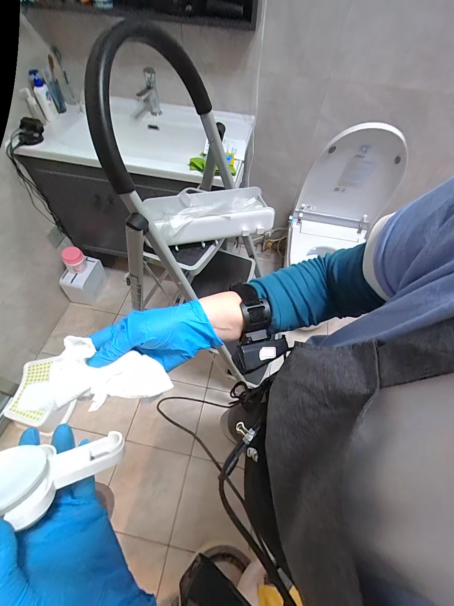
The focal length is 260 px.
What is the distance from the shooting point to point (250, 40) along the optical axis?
83.0cm

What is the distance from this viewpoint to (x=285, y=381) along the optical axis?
320mm

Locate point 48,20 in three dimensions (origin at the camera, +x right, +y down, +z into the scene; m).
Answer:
(-0.652, -1.032, 0.969)

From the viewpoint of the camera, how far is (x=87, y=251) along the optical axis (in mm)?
1424

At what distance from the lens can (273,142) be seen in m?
1.154

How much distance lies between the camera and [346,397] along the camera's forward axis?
0.775 feet

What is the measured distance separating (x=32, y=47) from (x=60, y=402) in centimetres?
137.0

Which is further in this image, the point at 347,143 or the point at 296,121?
the point at 296,121

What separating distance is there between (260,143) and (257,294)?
3.558ft

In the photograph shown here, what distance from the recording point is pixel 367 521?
196 mm

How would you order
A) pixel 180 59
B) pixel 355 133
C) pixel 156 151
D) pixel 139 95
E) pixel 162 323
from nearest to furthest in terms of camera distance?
pixel 162 323 < pixel 180 59 < pixel 355 133 < pixel 139 95 < pixel 156 151

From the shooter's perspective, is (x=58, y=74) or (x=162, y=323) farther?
(x=58, y=74)

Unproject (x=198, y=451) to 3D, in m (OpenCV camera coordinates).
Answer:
(-0.128, 0.673, 1.199)

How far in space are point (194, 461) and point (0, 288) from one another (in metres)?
1.112

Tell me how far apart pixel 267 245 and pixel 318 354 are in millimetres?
1467

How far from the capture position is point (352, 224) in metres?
1.296

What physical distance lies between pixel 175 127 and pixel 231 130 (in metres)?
0.236

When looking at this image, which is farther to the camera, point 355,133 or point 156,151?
point 156,151

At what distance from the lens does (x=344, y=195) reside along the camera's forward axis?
1.158 m

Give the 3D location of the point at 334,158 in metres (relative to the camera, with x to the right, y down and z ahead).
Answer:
(0.405, -0.546, 1.002)

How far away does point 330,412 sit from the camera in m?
0.254

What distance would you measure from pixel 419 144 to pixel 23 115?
1.565m

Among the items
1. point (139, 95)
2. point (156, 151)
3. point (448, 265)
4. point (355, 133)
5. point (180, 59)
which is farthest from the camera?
point (156, 151)
